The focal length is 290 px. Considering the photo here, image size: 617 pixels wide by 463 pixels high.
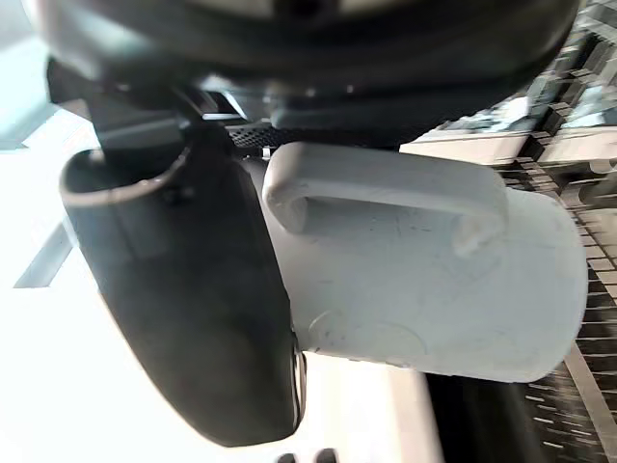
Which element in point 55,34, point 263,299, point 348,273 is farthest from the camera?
point 348,273

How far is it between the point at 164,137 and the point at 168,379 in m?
0.05

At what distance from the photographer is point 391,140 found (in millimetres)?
76

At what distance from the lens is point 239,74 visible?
0.05 meters

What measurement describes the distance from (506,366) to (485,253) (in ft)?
0.12

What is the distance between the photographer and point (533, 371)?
3.34 inches

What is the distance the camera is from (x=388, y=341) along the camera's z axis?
0.286 feet

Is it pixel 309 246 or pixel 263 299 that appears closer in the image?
pixel 263 299

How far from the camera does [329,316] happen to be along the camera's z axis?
83 millimetres

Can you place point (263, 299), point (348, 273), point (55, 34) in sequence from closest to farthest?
point (55, 34), point (263, 299), point (348, 273)

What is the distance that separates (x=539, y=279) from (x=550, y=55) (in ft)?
0.20

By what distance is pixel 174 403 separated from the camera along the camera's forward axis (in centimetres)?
6.3

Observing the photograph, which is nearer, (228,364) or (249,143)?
(228,364)

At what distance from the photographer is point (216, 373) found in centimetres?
6.2

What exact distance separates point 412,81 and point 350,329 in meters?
0.07

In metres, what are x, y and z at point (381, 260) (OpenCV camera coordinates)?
(0.020, 0.007, 0.081)

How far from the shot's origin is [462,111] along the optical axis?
5.8 cm

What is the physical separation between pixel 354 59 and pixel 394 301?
63mm

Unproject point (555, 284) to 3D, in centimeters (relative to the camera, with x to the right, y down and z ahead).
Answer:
(6.9, 1.3, 8.1)

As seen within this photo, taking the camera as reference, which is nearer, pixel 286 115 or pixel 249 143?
pixel 286 115

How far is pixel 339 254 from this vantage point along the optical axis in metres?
0.08

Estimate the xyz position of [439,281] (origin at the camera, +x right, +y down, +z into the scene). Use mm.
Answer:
(37, 12, 83)

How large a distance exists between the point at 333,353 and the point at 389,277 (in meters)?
0.03
